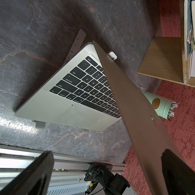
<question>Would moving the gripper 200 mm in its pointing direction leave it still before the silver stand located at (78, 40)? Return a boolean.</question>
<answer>True</answer>
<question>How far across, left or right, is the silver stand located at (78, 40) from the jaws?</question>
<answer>Left 0.071 m</answer>
